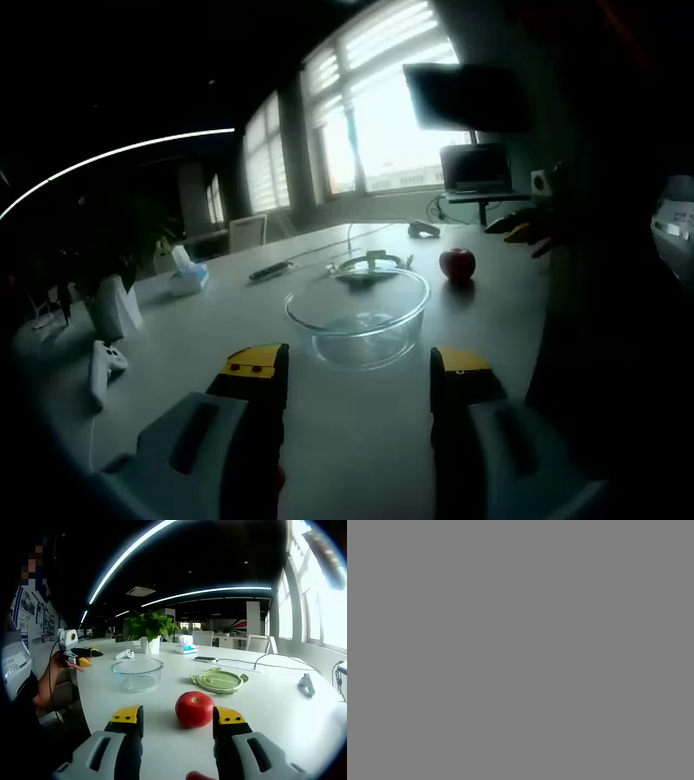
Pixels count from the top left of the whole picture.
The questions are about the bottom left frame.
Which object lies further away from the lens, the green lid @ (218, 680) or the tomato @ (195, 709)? green lid
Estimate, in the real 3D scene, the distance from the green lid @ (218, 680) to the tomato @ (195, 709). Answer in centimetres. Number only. 23.2
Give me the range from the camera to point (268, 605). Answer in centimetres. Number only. 389.4
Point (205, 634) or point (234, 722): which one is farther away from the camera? point (205, 634)
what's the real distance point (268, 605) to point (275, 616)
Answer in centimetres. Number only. 126.0
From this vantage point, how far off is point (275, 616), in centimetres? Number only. 309.9
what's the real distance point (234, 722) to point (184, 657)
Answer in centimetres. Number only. 67.5
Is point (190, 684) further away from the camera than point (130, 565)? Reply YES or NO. NO
